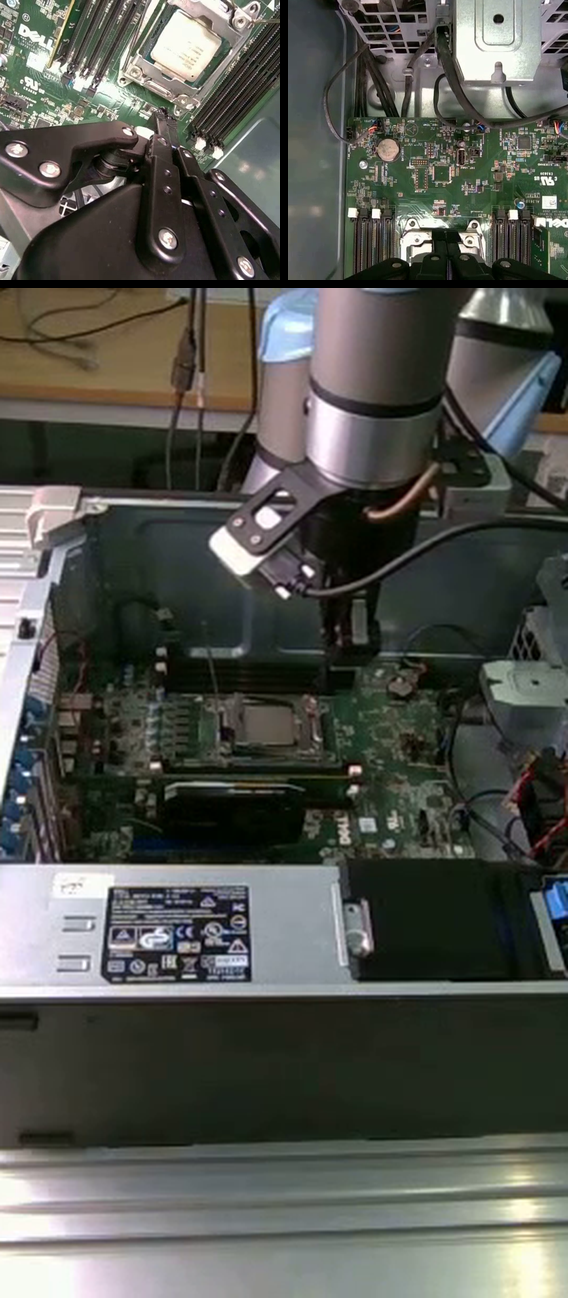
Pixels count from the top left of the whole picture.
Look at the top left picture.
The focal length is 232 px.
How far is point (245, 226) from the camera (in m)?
0.101
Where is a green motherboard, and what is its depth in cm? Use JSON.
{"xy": [104, 102], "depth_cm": 20.1}
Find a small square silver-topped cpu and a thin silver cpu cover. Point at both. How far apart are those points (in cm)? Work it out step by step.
Small square silver-topped cpu: pixel (185, 46), depth ≈ 17.0 cm
Thin silver cpu cover: pixel (207, 20), depth ≈ 15.9 cm
Gap across the image ≈ 2.0 cm
Depth gap = 17.0 − 15.9 = 1.1 cm
Total distance = √(gap across the image² + depth gap²) = √(2.0² + 1.1²) = 2.3 cm
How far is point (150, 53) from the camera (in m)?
0.173
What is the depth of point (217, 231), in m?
0.075
